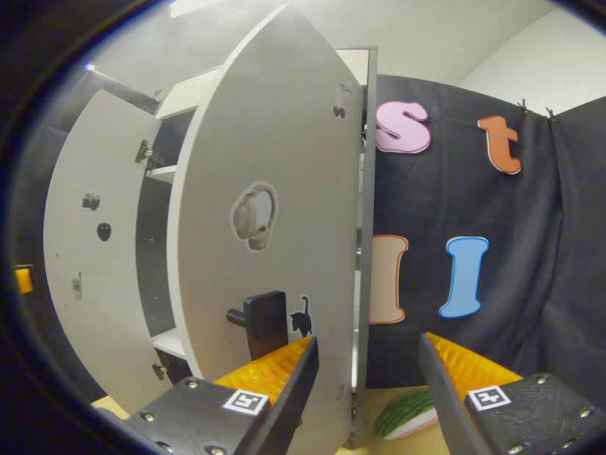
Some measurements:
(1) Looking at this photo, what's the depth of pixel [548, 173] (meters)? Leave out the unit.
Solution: 0.497
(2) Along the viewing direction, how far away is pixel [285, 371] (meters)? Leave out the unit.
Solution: 0.093
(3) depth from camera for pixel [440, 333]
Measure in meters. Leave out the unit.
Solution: 0.604
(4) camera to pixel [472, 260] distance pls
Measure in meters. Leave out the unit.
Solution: 0.583
